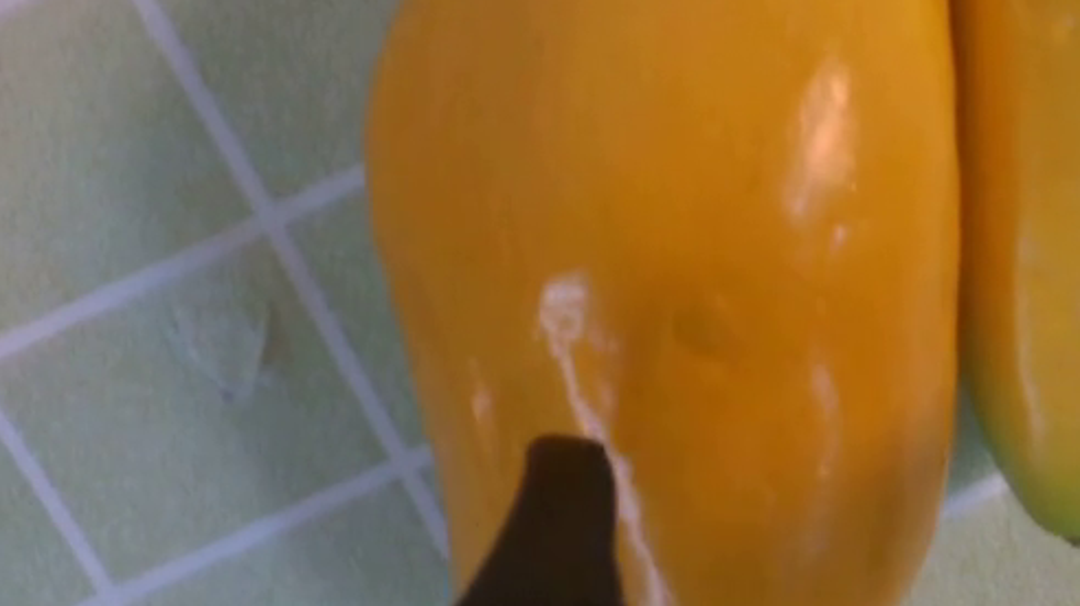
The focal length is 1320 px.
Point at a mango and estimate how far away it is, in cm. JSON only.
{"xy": [690, 200], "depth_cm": 12.3}
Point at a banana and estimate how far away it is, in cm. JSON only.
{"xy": [1076, 113], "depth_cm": 14.1}
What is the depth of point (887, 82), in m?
0.13
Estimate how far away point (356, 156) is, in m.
0.18
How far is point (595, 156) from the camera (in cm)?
12.4
